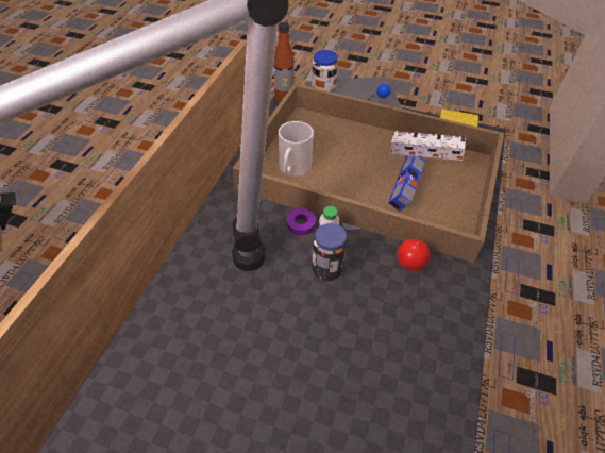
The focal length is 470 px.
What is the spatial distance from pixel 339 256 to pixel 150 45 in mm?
538

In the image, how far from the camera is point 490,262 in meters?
1.069

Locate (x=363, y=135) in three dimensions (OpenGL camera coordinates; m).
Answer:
(0.173, 0.260, -1.352)

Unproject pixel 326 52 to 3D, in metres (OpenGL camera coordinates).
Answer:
(0.074, 0.528, -1.436)

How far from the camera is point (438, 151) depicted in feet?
3.883

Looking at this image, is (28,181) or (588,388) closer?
(588,388)

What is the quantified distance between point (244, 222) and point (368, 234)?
326mm

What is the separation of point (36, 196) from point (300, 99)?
5.361 feet

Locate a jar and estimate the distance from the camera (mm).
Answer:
[329, 251], 947 mm

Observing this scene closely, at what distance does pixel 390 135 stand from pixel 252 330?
71.5 cm

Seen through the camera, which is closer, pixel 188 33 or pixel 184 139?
pixel 188 33

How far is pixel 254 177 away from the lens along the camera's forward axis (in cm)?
84.7

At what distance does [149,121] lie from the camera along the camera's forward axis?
275.2 centimetres

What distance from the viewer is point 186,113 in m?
1.227

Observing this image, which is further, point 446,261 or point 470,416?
point 446,261

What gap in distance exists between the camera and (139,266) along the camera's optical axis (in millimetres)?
1194

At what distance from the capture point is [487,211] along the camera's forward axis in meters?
1.069

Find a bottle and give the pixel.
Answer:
(283, 64)

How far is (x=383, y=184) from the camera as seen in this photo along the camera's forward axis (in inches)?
48.12
